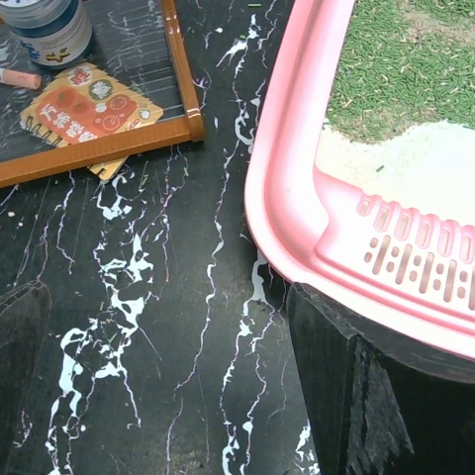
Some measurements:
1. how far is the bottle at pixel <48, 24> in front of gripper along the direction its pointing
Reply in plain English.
The fingertips would draw even with the bottle at pixel <48, 24> after a forward move of 27.7 cm.
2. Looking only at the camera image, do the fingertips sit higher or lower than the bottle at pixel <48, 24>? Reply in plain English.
In the camera image, the fingertips appear lower than the bottle at pixel <48, 24>.
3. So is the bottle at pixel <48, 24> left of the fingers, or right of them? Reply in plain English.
To center on the bottle at pixel <48, 24>, the arm must translate left.
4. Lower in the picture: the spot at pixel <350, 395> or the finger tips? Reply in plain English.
The spot at pixel <350, 395> is lower in the picture.
